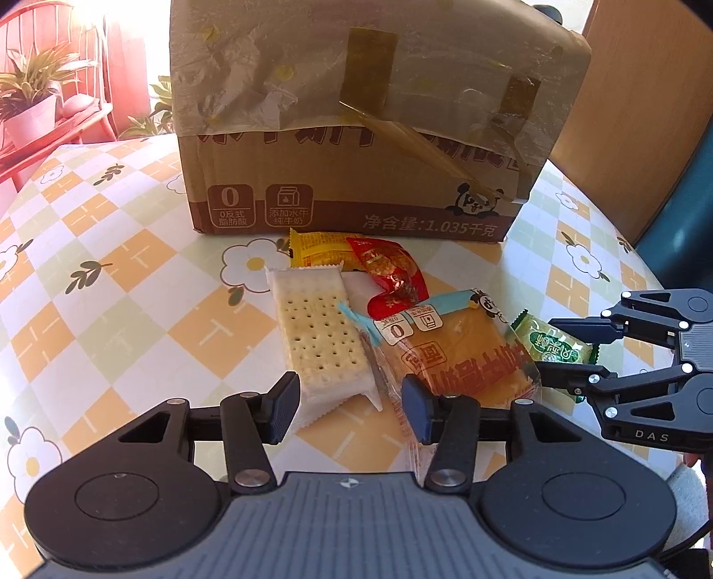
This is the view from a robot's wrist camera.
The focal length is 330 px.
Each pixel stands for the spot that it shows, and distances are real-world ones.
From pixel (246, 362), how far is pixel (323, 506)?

Approximately 0.159 meters.

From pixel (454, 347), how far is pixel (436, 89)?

Approximately 0.161 meters.

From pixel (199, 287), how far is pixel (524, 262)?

Approximately 0.296 meters.

